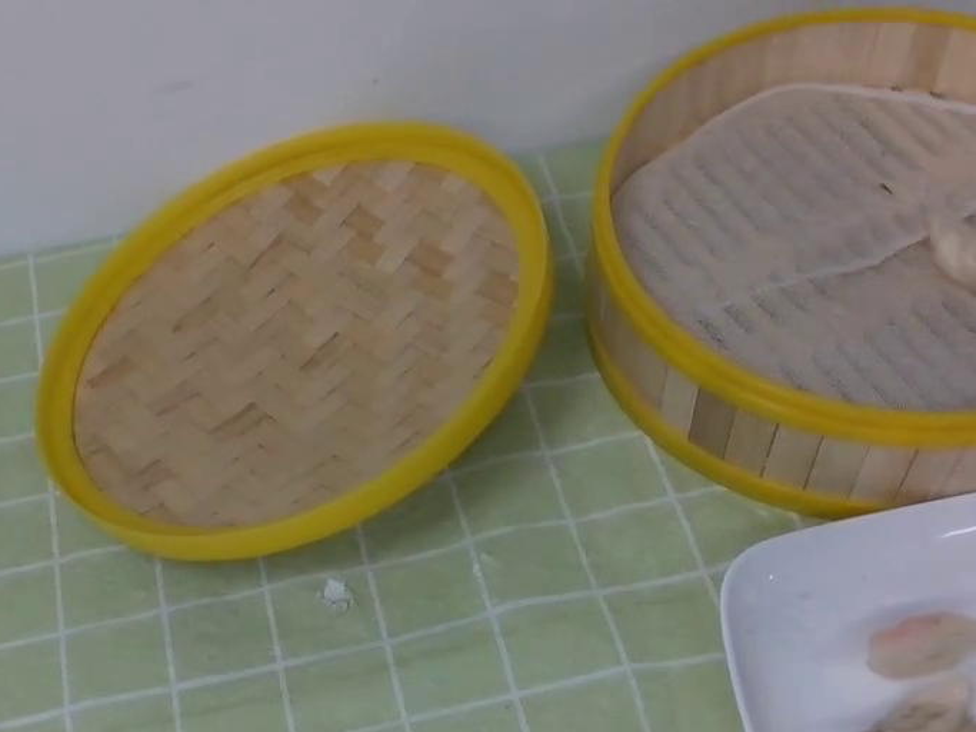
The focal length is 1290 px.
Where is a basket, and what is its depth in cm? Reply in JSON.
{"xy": [290, 355], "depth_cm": 63.5}
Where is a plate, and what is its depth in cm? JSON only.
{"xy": [963, 552], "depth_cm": 54.4}
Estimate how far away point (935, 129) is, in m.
0.65
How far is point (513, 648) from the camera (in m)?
0.56
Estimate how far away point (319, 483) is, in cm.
56.8
